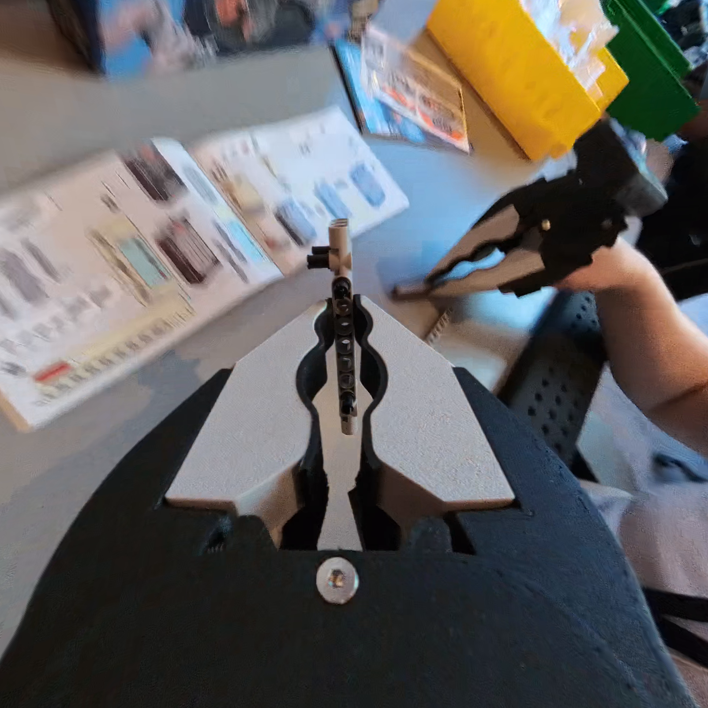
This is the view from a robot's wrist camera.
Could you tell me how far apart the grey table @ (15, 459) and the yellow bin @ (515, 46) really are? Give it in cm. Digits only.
66.6
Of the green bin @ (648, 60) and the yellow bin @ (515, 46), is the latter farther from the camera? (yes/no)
No
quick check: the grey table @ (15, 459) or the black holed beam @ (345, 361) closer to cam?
black holed beam
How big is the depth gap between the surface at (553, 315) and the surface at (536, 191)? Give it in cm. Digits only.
13.0
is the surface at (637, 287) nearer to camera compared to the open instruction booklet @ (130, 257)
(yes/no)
No
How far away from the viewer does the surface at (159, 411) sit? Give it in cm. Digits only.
21.8
